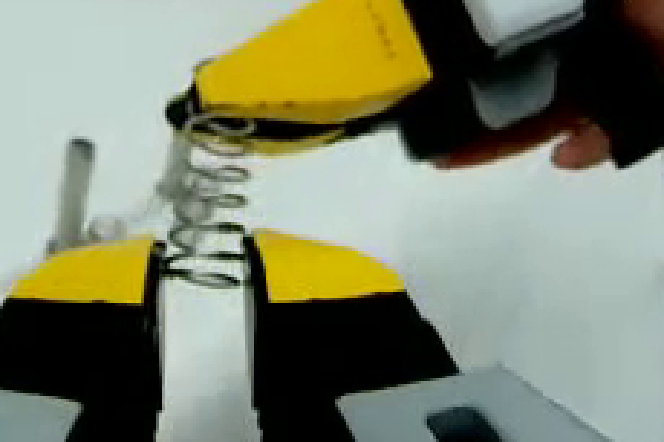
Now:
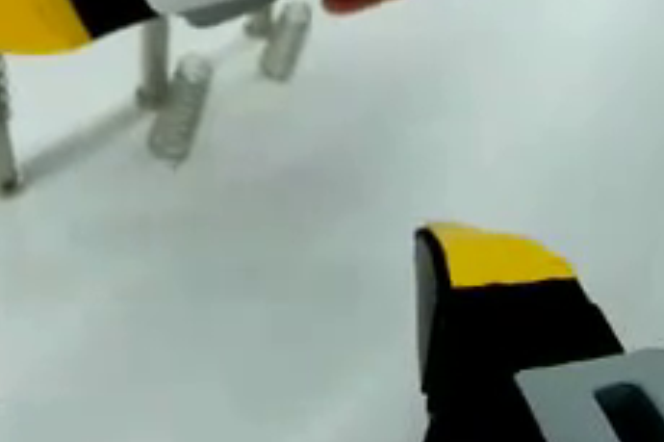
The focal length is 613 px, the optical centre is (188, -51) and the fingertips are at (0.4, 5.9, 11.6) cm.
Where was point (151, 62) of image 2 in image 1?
[67, 215]
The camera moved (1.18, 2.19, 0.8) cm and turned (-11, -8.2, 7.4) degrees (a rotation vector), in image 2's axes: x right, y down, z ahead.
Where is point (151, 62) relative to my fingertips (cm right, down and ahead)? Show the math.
Same point in image 1: (67, 215)
Lens distortion: too large to triangulate
Depth by eye ≈ 24.2 cm
Right of the camera = (x - centre x) · depth / focal length = (151 - 188) · 24.2 / 613 = -1.5 cm
Down from the camera = (y - centre y) · depth / focal length = (62 - (-51)) · 24.2 / 613 = 4.5 cm
From the fingertips = (right, down, depth) - fingertips = (-1.5, 4.5, 24.2) - (0.4, 5.9, 11.6) = (-1.9, -1.4, 12.6) cm
Between the fingers? no
